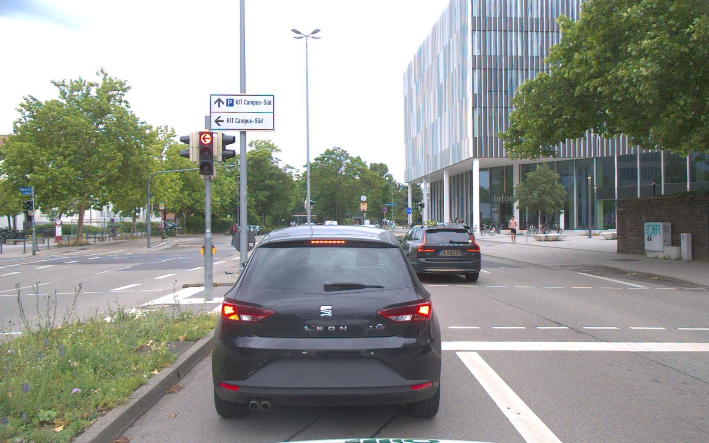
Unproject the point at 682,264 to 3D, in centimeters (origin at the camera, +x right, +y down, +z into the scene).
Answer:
(1088, 149, 2011)

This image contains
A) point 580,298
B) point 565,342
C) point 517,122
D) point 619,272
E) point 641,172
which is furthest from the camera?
point 641,172

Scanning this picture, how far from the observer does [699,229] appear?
21.7 meters

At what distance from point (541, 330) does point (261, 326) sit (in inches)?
220

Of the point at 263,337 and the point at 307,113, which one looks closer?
the point at 263,337

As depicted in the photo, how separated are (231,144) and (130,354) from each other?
256 inches

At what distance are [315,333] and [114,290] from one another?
40.5 feet

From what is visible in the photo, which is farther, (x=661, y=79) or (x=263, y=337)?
(x=661, y=79)

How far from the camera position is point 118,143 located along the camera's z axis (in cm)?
4280

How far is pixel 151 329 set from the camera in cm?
713

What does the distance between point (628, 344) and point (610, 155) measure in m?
64.1

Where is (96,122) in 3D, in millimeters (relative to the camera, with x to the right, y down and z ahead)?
(-19712, -6832, 44589)

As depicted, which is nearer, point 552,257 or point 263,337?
point 263,337

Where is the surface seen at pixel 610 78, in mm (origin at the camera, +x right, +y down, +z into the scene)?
(7259, -3861, 17281)

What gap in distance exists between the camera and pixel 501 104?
66434mm

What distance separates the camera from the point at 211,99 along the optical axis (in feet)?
52.3

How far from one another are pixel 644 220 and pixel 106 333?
23.4 metres

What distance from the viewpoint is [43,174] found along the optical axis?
131 ft

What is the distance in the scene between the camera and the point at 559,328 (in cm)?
867

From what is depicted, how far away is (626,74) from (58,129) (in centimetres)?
3900

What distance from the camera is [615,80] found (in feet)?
57.4

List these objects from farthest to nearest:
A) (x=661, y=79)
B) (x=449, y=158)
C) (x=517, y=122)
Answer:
(x=449, y=158) > (x=517, y=122) > (x=661, y=79)

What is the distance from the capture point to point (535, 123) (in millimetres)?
21570
